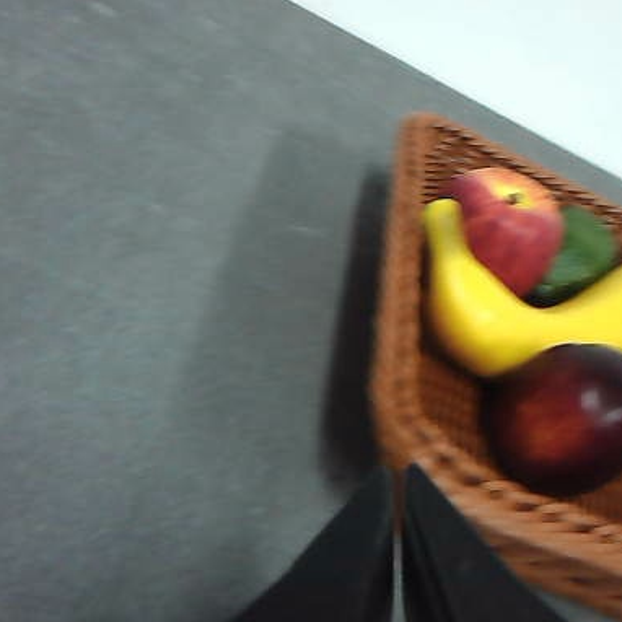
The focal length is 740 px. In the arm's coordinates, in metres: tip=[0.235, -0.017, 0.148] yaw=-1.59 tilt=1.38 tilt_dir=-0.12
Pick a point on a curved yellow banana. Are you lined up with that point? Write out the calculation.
Curved yellow banana: at (541, 318)
Where the gripper would land if lowered vertically: below the image
Offset right in the image ~ 0.105 m
Offset up in the image ~ 0.203 m
Image right, in the arm's axes = (cos(yaw), sin(yaw)) = (cos(-1.59), sin(-1.59)) = (-0.019, -1.000)
Image up, in the arm's axes = (-sin(yaw), cos(yaw)) = (1.000, -0.019)
Move = offset right * image right + offset up * image up = 0.105 * (-0.019, -1.000) + 0.203 * (1.000, -0.019) = (0.201, -0.109) m
Target = tip + move = (0.235, -0.017) + (0.201, -0.109) = (0.436, -0.126) m
Length of the move = sqrt(0.201**2 + (-0.109)**2) = 0.229 m
Lined up (within 0.02 m)? 0.229 >= 0.02, so no
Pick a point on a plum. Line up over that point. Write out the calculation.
Plum: at (569, 412)
Where the gripper would land if lowered vertically: below the image
Offset right in the image ~ 0.107 m
Offset up in the image ~ 0.141 m
Image right, in the arm's axes = (cos(yaw), sin(yaw)) = (cos(-1.59), sin(-1.59)) = (-0.019, -1.000)
Image up, in the arm's axes = (-sin(yaw), cos(yaw)) = (1.000, -0.019)
Move = offset right * image right + offset up * image up = 0.107 * (-0.019, -1.000) + 0.141 * (1.000, -0.019) = (0.139, -0.110) m
Target = tip + move = (0.235, -0.017) + (0.139, -0.110) = (0.374, -0.127) m
Length of the move = sqrt(0.139**2 + (-0.110)**2) = 0.177 m
Lined up before the move (within 0.02 m)? 0.177 >= 0.02, so no
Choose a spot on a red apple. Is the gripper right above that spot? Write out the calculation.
Red apple: at (512, 227)
Where the gripper would land if lowered vertically: below the image
Offset right in the image ~ 0.079 m
Offset up in the image ~ 0.236 m
Image right, in the arm's axes = (cos(yaw), sin(yaw)) = (cos(-1.59), sin(-1.59)) = (-0.019, -1.000)
Image up, in the arm's axes = (-sin(yaw), cos(yaw)) = (1.000, -0.019)
Move = offset right * image right + offset up * image up = 0.079 * (-0.019, -1.000) + 0.236 * (1.000, -0.019) = (0.234, -0.083) m
Target = tip + move = (0.235, -0.017) + (0.234, -0.083) = (0.469, -0.100) m
Length of the move = sqrt(0.234**2 + (-0.083)**2) = 0.248 m
Lined up (within 0.02 m)? 0.248 >= 0.02, so no
